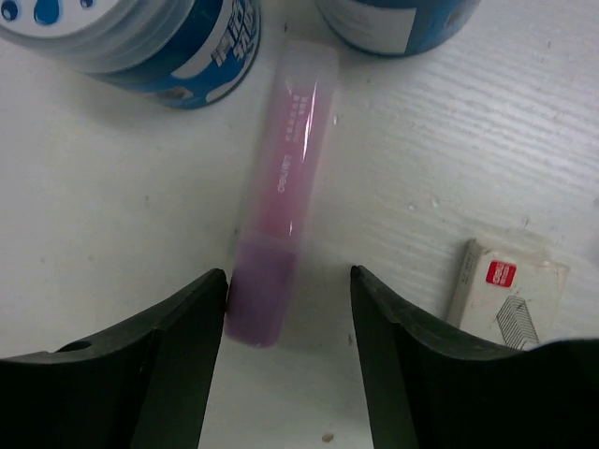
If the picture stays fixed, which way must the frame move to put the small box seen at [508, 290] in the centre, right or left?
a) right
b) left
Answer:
a
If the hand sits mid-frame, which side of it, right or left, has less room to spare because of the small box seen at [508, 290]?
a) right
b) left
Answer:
a
